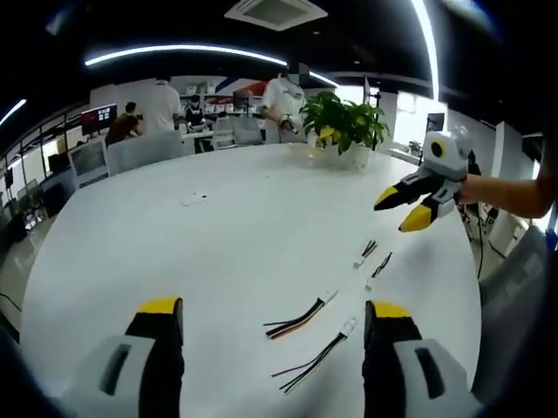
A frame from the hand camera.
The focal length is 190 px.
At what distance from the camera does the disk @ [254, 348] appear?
no disk visible
Let me know the depth of the white table @ [219, 227].
~11.7 inches
